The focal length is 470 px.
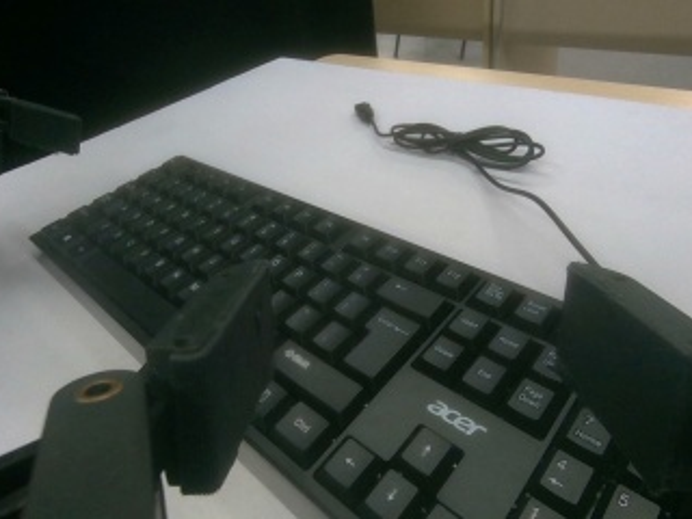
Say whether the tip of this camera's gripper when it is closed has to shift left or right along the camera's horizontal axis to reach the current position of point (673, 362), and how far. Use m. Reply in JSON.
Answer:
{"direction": "right", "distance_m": 0.033}

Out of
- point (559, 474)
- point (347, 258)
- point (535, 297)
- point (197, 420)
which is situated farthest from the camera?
point (347, 258)

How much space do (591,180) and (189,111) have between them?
43.5cm

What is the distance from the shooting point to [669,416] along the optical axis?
67 mm

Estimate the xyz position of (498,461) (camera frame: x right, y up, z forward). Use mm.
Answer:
(51, -67, 153)

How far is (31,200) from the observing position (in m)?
0.421

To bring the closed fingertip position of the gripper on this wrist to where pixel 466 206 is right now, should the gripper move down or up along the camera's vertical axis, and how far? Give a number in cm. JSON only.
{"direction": "up", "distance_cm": 4.1}

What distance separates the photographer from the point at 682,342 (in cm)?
6.6

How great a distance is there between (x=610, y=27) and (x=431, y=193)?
1164 mm

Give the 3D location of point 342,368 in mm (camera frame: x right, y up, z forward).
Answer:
(-1, -46, 197)

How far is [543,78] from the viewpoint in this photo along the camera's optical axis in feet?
1.702

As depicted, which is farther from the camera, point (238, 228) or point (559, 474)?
point (238, 228)

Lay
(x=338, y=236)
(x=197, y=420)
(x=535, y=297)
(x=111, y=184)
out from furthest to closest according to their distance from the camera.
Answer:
(x=111, y=184) → (x=338, y=236) → (x=535, y=297) → (x=197, y=420)

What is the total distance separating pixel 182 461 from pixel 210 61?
0.674m

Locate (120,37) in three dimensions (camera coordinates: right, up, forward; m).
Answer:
(-0.263, 0.259, 0.562)

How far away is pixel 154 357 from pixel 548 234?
24.8 cm

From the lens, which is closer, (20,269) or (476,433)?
(476,433)

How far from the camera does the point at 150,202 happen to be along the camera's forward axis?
1.107 ft

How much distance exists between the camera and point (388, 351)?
0.644 ft

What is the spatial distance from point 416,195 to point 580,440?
8.11 inches

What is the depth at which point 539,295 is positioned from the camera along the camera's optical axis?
205 mm

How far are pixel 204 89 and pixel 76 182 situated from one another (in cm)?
28.2

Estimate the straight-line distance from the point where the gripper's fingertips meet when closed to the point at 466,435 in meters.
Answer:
0.080

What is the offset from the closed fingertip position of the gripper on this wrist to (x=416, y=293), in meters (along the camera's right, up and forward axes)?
(0.018, -0.009, 0.107)

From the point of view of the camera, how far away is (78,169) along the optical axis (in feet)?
1.501

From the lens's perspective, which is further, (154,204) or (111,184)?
(111,184)

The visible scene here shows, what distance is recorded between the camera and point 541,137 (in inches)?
14.25
